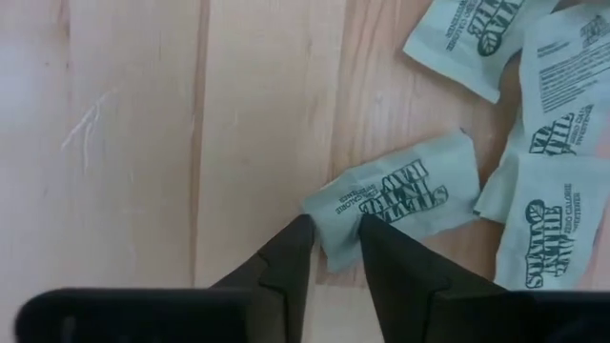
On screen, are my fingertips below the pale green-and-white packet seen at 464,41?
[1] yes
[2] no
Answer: 1
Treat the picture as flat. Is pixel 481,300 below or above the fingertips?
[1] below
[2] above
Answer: 1
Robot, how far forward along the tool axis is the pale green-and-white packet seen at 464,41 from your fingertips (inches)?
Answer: 0.7 in
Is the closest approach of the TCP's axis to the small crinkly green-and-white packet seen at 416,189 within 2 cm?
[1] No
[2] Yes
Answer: 1
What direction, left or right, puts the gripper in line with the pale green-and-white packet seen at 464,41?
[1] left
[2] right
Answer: 2
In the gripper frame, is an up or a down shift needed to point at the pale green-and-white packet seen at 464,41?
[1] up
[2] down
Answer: 1
